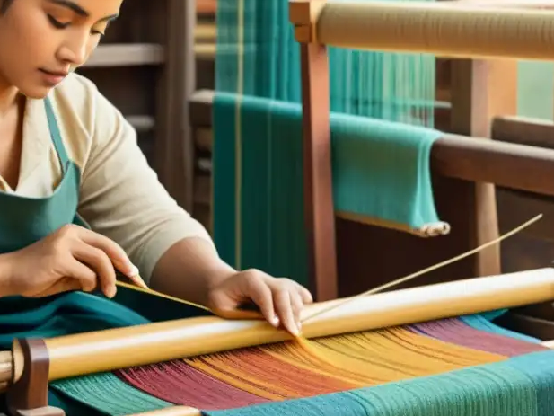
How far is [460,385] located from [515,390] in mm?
64

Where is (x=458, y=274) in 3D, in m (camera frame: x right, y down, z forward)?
(0.39, 0.14, 2.93)

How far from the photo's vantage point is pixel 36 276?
138 cm

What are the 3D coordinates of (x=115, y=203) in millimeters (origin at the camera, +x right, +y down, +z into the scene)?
(-223, -6, 1841)

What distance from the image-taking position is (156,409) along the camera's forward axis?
1299 millimetres

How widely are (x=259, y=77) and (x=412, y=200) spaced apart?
594mm

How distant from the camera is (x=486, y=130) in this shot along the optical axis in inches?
113

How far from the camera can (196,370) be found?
1449mm

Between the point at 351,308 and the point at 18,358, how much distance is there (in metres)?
0.44

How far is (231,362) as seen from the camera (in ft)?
4.84

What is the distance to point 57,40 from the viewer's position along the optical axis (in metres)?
1.54

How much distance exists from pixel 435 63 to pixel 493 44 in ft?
1.71

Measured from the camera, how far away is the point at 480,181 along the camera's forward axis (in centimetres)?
266

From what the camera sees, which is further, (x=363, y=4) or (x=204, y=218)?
(x=204, y=218)

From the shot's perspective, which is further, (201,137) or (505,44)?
(201,137)

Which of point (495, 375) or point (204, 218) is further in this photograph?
point (204, 218)

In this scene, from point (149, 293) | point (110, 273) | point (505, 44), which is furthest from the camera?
point (505, 44)

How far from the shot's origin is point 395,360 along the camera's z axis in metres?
1.50

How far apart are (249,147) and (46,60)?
1.57m

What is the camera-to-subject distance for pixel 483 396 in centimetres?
140

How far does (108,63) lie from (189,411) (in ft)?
9.86

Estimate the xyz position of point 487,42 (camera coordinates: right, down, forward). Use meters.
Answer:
(0.37, -0.29, 2.34)

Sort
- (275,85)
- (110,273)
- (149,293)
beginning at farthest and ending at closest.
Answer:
(275,85)
(149,293)
(110,273)
